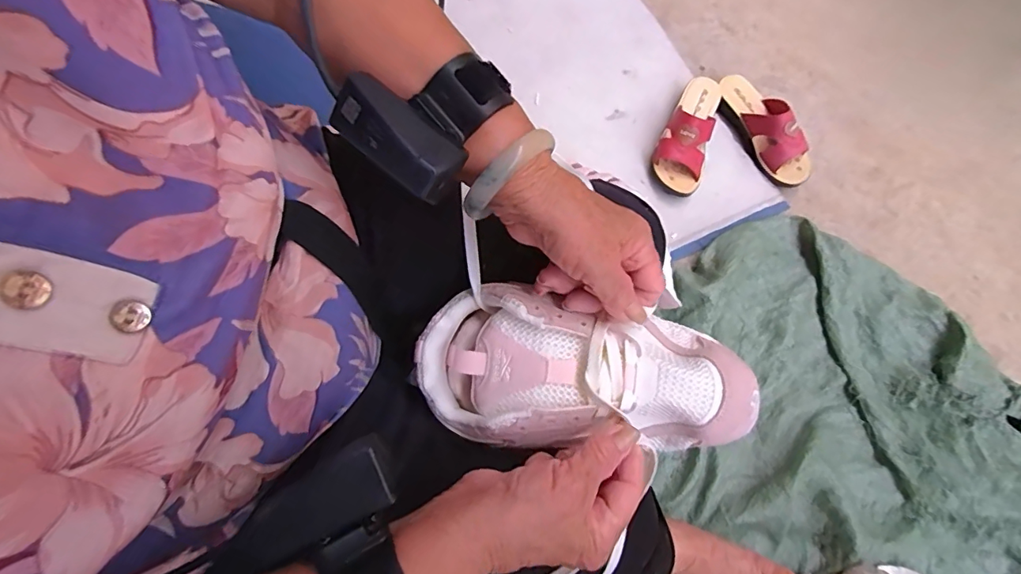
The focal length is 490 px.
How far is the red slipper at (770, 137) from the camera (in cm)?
85.5
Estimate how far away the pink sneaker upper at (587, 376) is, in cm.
32.9
